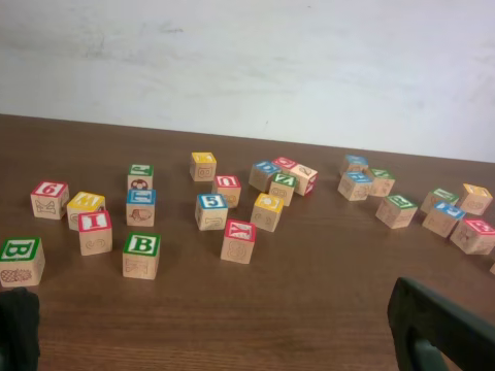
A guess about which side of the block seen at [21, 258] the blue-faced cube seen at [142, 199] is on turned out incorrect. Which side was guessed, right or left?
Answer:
left
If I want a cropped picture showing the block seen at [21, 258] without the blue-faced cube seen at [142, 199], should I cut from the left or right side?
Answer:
right
